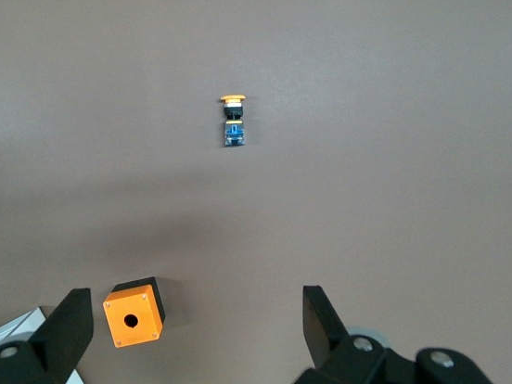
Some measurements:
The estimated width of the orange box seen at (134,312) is 9 centimetres.
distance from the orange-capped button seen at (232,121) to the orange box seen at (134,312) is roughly 33 centimetres
